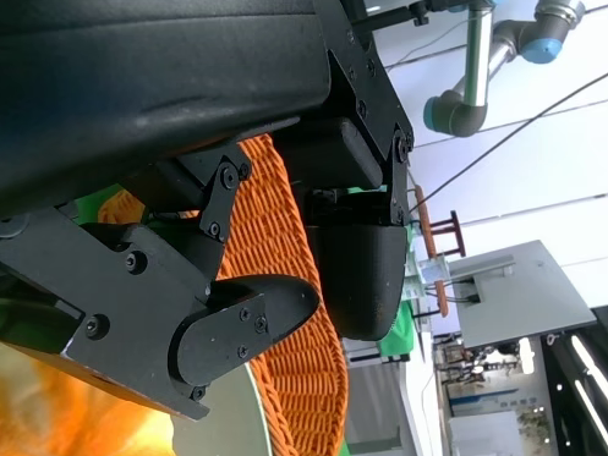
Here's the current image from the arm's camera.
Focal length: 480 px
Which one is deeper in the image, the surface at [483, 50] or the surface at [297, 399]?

the surface at [483, 50]

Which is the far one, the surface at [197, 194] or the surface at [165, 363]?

the surface at [197, 194]

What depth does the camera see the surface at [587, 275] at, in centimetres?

216.4 centimetres

